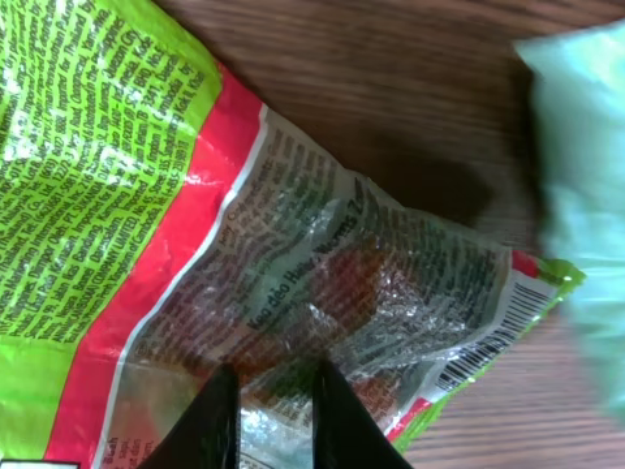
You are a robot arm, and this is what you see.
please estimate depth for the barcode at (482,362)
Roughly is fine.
About 10 cm from the camera.
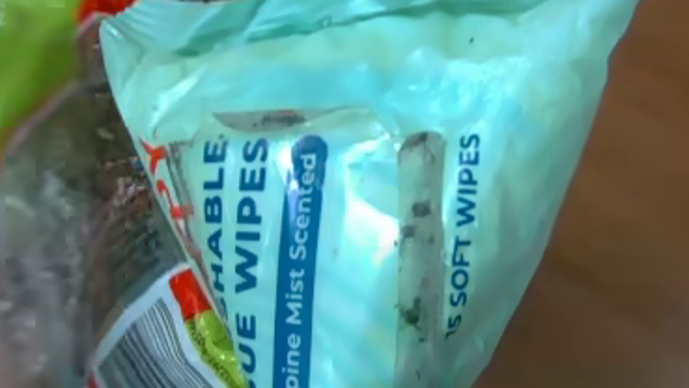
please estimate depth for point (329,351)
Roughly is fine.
About 7 cm from the camera.
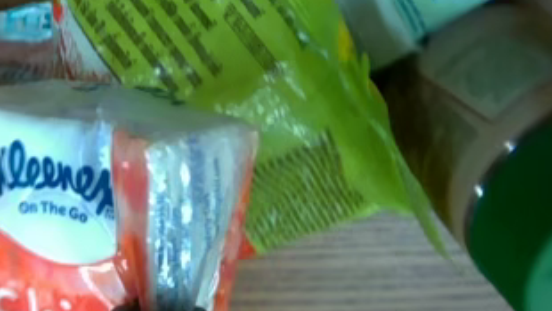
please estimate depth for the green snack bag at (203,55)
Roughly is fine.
About 12 cm from the camera.
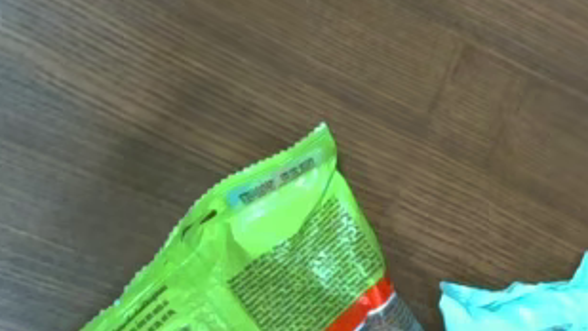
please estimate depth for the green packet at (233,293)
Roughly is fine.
About 23 cm from the camera.
